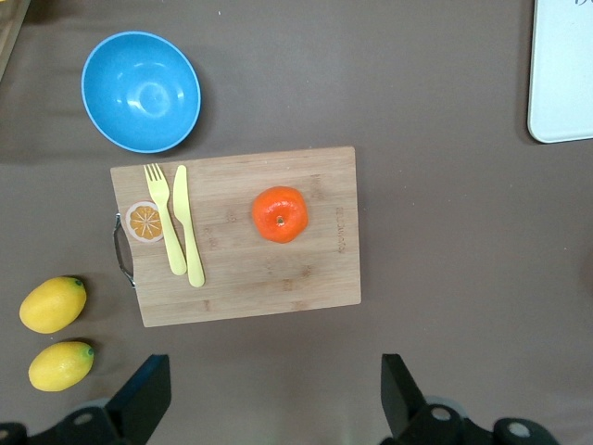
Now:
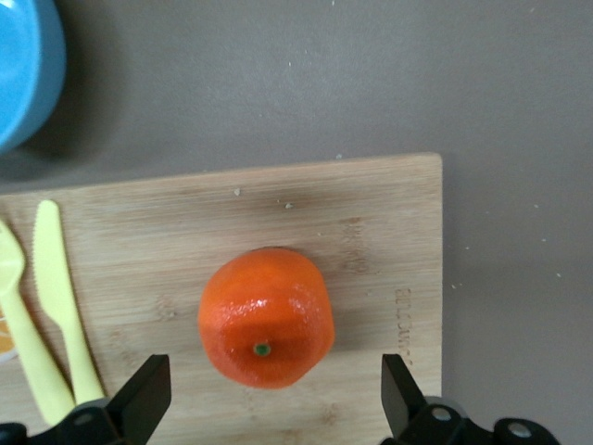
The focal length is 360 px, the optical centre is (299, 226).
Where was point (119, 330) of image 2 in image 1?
[208, 227]
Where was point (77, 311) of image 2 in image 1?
[190, 217]
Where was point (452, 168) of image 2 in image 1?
[361, 152]
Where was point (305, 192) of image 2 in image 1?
[295, 162]
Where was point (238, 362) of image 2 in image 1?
[270, 227]
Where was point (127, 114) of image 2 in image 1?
[215, 127]
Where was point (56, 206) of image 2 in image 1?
[185, 167]
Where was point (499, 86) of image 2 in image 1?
[380, 116]
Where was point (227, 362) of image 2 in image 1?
[265, 228]
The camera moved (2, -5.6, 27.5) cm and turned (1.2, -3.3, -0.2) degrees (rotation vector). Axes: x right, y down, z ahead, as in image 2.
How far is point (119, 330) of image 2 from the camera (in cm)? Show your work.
Match in image 1: (208, 227)
Lens distortion: small
Without the rotation = (208, 227) rotated by (-1.2, 3.3, 0.2) degrees = (230, 234)
Disparity in x = 230 - 119 = 111 px
Pixels from centre = 230 - 299 = -69 px
Depth = (focal length * move right - pixels from centre * move ahead) / disparity = (360 * 2 - (-69) * 27.5) / 111 = (720 - (-1897.5)) / 111 = 2617.5 / 111 = 23.6 cm
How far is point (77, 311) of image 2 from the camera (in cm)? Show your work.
Match in image 1: (190, 217)
Lens distortion: small
Without the rotation = (190, 217) rotated by (-1.2, 3.3, 0.2) degrees = (212, 224)
Disparity in x = 212 - 77 = 135 px
Pixels from centre = 212 - 299 = -87 px
Depth = (focal length * move right - pixels from centre * move ahead) / disparity = (360 * 2 - (-87) * 27.5) / 135 = (720 - (-2392.5)) / 135 = 3112.5 / 135 = 23.1 cm
